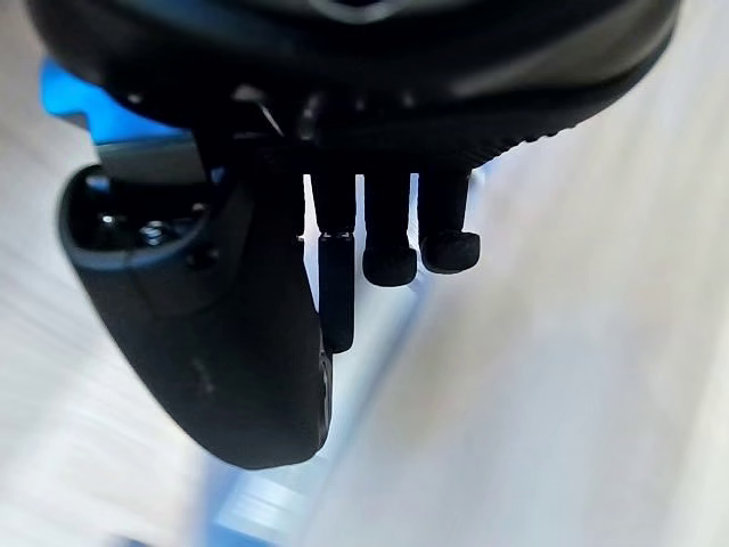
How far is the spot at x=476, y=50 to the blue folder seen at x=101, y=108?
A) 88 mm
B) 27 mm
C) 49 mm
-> C) 49 mm
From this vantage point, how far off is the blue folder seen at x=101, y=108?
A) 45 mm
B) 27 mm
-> A) 45 mm
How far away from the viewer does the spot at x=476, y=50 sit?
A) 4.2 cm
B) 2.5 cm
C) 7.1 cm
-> A) 4.2 cm
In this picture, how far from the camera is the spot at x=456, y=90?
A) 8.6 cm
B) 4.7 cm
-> B) 4.7 cm
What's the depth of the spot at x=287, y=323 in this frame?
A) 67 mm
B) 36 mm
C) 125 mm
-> A) 67 mm
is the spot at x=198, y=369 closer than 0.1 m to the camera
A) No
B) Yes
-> B) Yes
